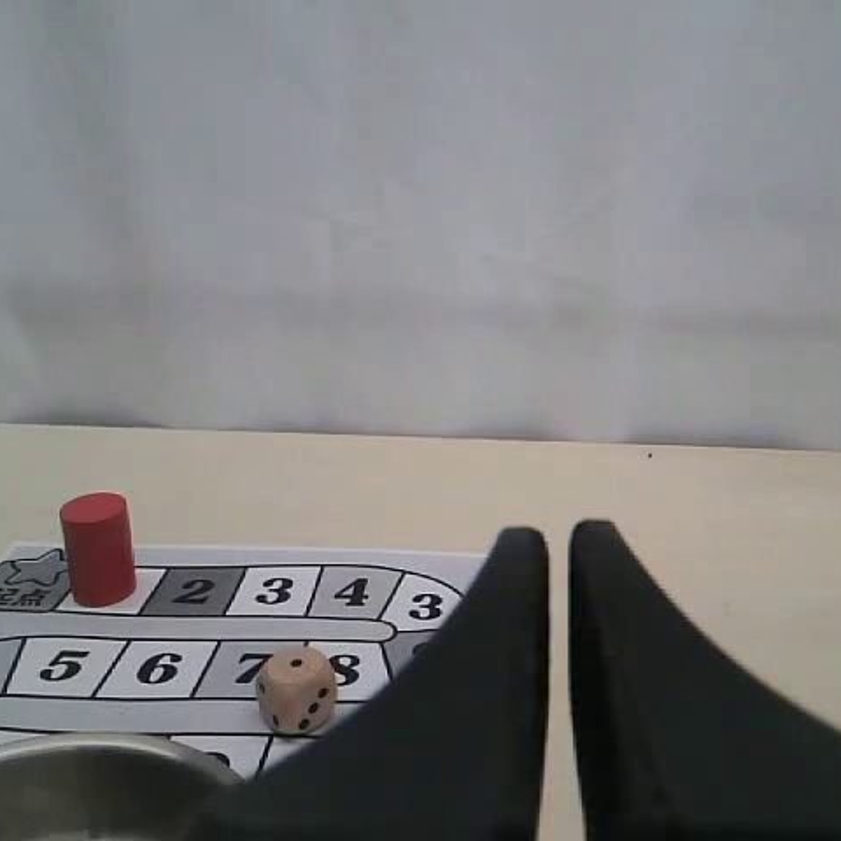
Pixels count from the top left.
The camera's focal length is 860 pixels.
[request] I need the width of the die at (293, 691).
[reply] ~1.4 inches.
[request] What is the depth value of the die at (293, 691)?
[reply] ~15.7 inches.
